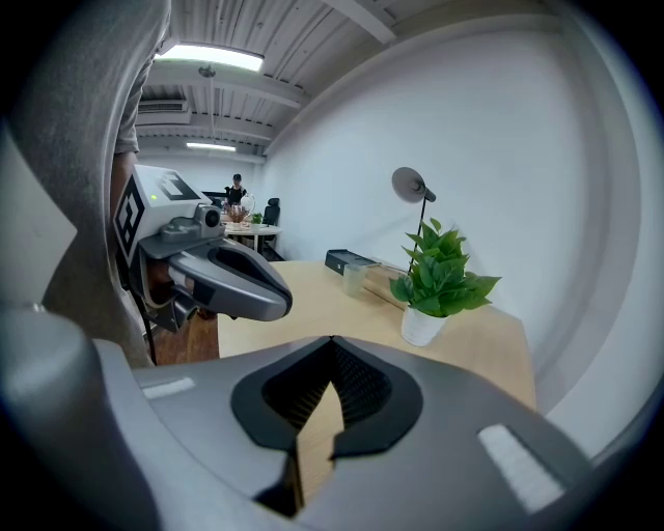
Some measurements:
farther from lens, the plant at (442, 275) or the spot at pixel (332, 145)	spot at pixel (332, 145)
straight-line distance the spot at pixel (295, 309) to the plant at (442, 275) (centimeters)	35.8
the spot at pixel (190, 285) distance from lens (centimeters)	9.6
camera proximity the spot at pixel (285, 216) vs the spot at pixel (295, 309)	spot at pixel (295, 309)
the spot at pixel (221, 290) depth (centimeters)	10.0
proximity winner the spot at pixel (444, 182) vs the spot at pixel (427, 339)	spot at pixel (427, 339)
